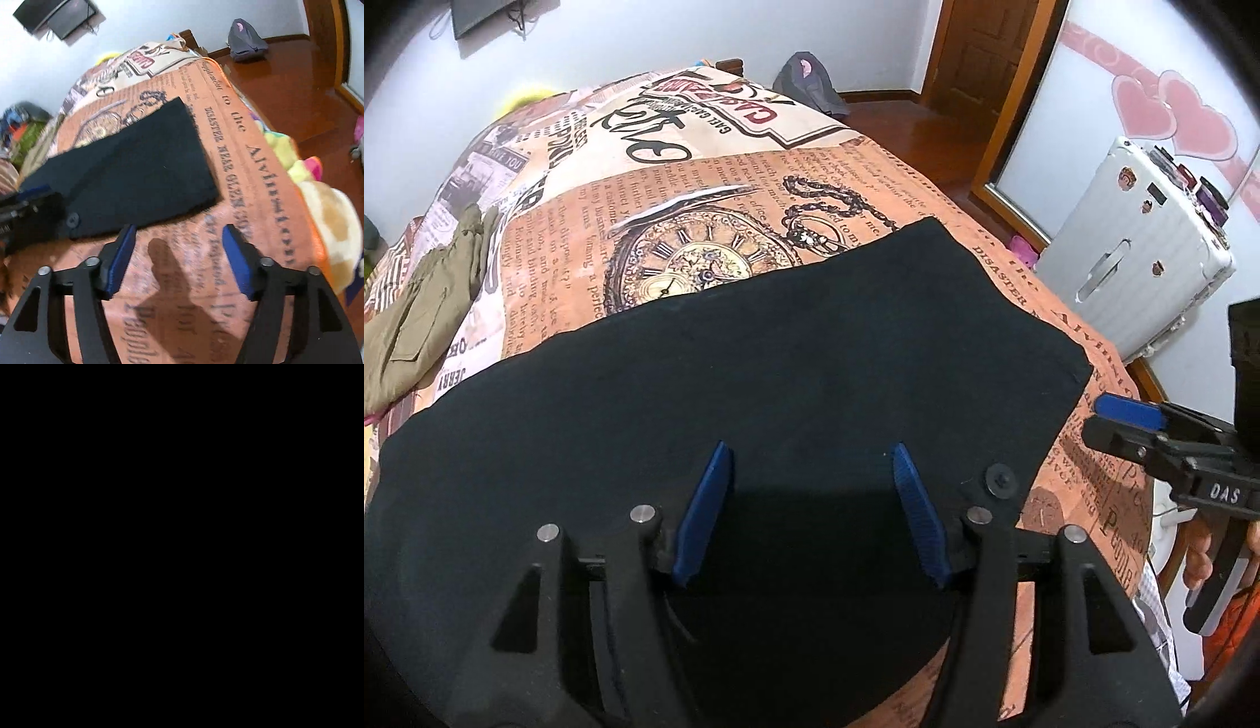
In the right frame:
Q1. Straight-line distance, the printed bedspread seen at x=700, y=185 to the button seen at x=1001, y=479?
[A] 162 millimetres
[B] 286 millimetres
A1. B

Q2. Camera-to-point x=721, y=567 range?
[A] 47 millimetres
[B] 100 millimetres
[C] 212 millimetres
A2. B

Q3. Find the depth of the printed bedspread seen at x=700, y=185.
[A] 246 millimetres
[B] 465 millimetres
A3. A

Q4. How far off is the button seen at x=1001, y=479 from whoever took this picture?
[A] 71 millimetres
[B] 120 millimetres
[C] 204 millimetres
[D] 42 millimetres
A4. B

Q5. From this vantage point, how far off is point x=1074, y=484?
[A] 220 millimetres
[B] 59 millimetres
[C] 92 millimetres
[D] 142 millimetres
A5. D

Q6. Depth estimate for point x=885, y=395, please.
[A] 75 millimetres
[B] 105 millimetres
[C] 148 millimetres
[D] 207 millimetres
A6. C

